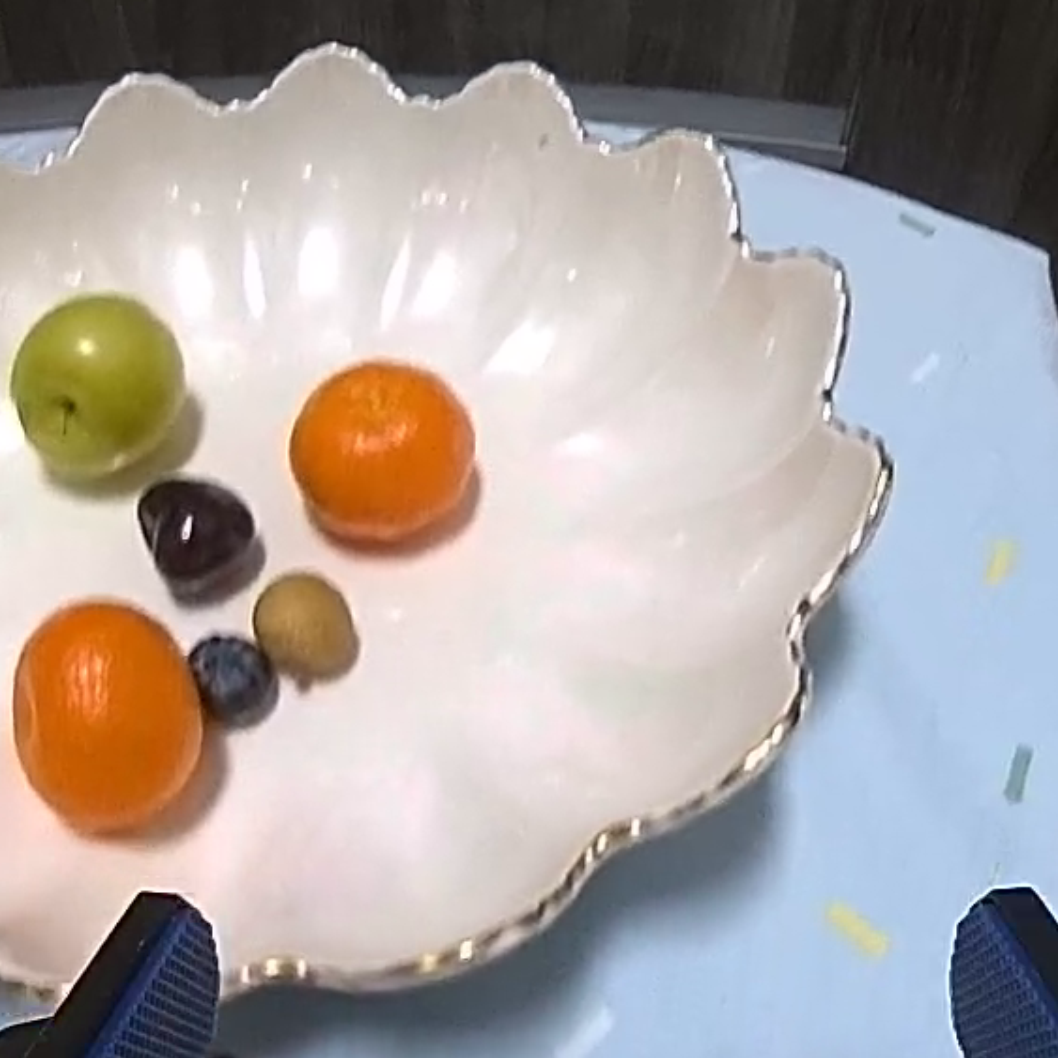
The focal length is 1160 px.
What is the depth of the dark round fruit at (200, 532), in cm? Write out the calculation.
Real size ≈ 3.0 cm
Endpoints: (179, 478), (224, 592)
Size in the image = √((224 − 179)² + (592 − 478)²) = 123 px
Distance from the camera = focal length × real size ÷ size in the image = 1160 × 3.0 ÷ 123 = 28.3 cm
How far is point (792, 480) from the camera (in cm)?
25.3
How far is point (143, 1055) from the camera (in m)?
0.09
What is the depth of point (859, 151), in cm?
56.5
